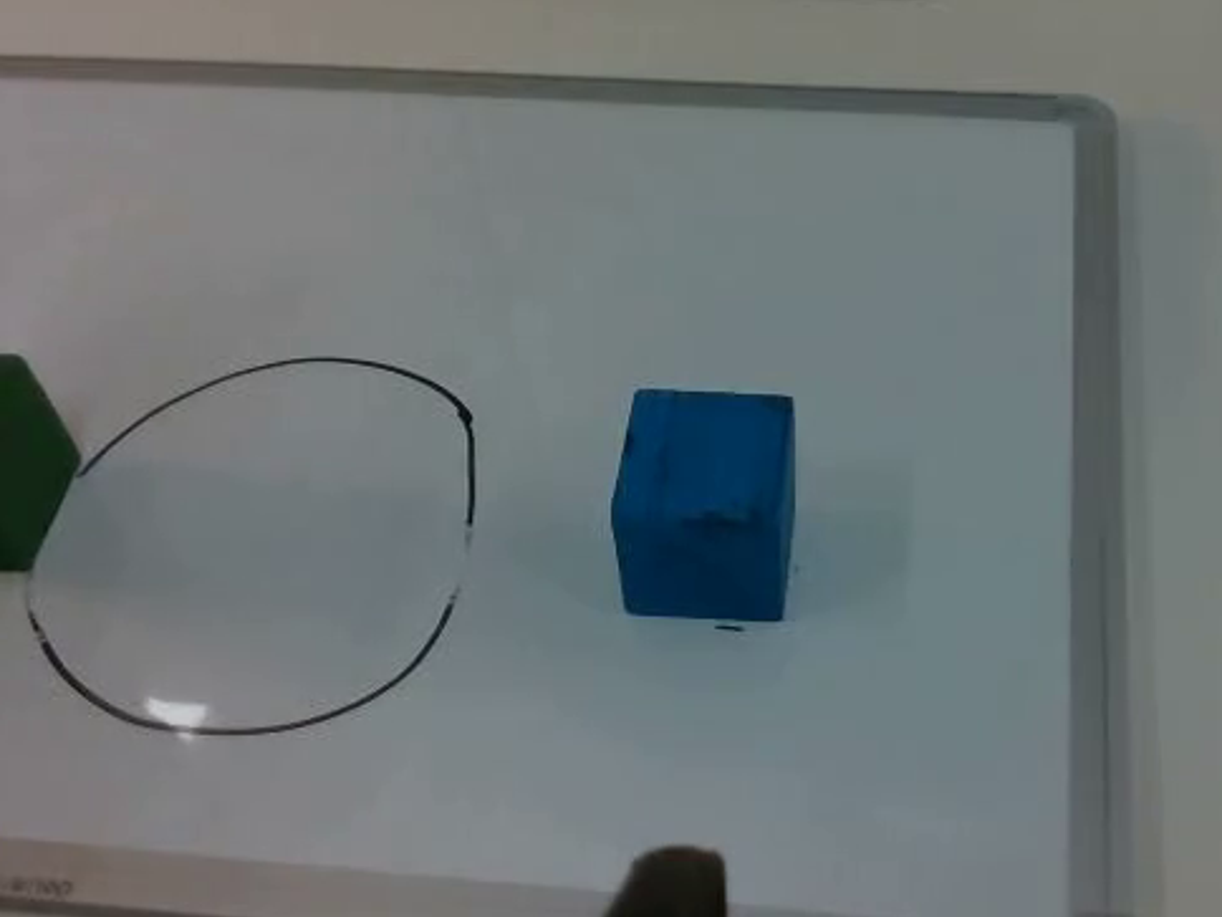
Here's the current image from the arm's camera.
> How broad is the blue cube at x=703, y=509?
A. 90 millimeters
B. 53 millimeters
B.
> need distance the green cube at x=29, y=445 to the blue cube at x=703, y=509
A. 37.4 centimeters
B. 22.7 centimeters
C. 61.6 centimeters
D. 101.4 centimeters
B.
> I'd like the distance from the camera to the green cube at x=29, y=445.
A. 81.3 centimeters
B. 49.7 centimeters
B.
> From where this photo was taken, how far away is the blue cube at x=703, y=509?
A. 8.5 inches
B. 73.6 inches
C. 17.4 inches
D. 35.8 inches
C.
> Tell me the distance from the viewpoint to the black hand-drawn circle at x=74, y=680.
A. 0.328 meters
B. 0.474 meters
B.
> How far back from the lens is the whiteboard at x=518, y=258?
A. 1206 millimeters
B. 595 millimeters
B.
